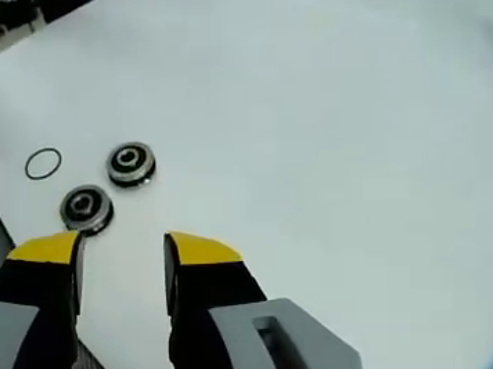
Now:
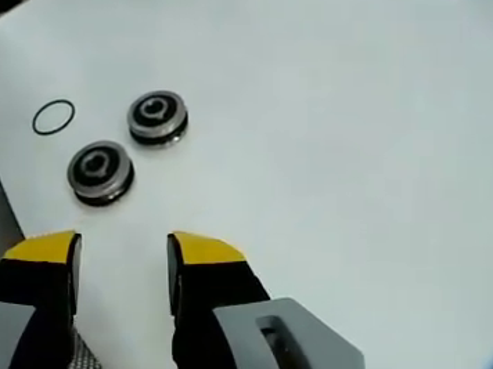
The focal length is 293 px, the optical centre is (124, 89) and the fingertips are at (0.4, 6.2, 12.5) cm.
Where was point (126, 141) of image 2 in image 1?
[106, 185]
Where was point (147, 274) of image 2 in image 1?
[138, 291]
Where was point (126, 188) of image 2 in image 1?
[107, 222]
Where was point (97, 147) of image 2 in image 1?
[83, 190]
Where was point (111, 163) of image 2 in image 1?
[95, 203]
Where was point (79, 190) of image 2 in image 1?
[70, 224]
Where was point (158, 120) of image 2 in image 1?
[131, 168]
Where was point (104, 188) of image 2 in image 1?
[90, 223]
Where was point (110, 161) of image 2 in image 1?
[94, 201]
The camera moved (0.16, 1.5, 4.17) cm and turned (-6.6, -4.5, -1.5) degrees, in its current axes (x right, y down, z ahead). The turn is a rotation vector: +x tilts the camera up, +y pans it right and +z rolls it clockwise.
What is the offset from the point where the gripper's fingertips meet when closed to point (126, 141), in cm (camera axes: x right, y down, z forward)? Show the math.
In image 1: (106, 185)
Lens distortion: small
Corrected for the turn = (106, 185) rotated by (6.6, 4.5, 1.5) degrees = (127, 148)
Disparity in y = 148 − 141 = 7 px, too small to triangulate
Depth by eye ≈ 21.1 cm
Right of the camera = (x − centre x) × depth ÷ focal length = (126 − 124) × 21.1 ÷ 293 = 0.1 cm
Down from the camera = (y − centre y) × depth ÷ focal length = (141 − 89) × 21.1 ÷ 293 = 3.7 cm
Offset = (right, down, depth) − fingertips = (0.1, 3.7, 21.1) − (0.4, 6.2, 12.5) = (-0.3, -2.5, 8.6) cm
Would closing now pinch that exact spot? no
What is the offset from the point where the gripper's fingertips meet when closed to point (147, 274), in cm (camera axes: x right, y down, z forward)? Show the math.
In image 1: (138, 291)
Lens distortion: too large to triangulate
Depth by eye ≈ 13.3 cm
Right of the camera ≈ 1.2 cm
Down from the camera ≈ 9.8 cm
Offset = (right, down, depth) − fingertips = (1.2, 9.8, 13.3) − (0.4, 6.2, 12.5) = (0.8, 3.6, 0.8) cm
Would closing now pinch that exact spot? no
